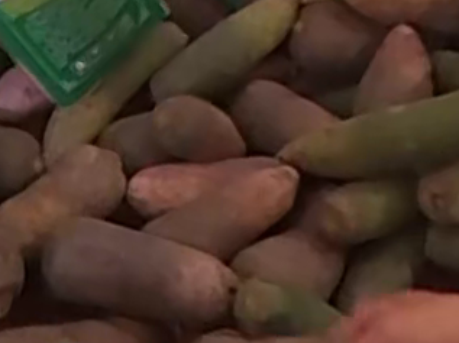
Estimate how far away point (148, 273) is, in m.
0.727
